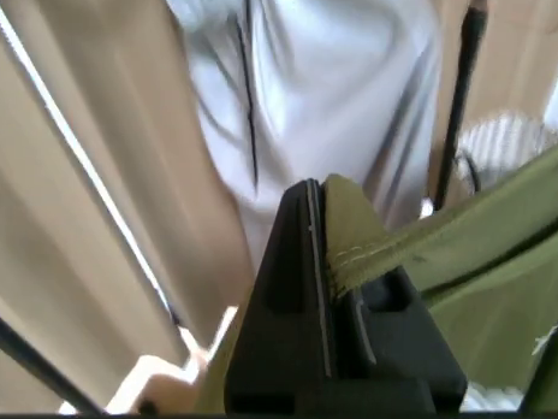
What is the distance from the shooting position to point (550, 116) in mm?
1322

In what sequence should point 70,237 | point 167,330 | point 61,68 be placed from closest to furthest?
point 61,68
point 70,237
point 167,330

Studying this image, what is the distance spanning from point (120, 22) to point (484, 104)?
99.0 centimetres

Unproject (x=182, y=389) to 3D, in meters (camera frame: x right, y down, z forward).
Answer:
(-0.258, 0.479, 1.051)

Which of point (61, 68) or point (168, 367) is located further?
point (168, 367)

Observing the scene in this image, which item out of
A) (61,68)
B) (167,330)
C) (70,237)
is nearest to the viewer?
(61,68)

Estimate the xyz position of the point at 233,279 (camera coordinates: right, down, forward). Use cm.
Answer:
(-11.8, 18.3, 103.1)

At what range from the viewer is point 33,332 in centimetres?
75.7

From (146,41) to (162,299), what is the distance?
0.54 metres

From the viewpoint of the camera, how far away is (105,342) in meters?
0.92

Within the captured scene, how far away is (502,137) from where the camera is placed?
101.9 cm

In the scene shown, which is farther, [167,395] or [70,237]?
[167,395]

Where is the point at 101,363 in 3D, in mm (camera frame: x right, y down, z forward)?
(-417, 361, 932)

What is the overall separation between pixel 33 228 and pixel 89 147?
0.19 meters

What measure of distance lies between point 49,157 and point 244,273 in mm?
553

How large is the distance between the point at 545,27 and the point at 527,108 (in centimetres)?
29.0

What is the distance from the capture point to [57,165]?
604 mm

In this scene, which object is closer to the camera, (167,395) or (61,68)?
(61,68)

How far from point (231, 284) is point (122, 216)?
0.41 m

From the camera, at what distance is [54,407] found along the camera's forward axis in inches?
37.70

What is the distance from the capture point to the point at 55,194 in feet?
2.09

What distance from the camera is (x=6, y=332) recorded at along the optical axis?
0.47 meters

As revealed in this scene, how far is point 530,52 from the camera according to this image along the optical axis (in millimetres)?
1090
